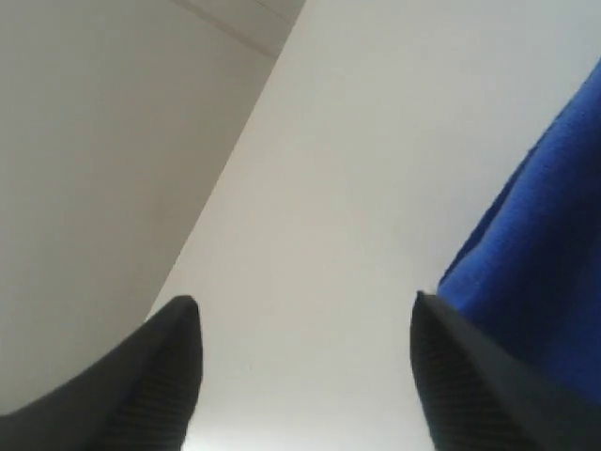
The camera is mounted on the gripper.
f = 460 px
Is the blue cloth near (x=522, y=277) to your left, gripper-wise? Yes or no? no
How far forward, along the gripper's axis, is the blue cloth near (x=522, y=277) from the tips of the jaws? About 25 millimeters.
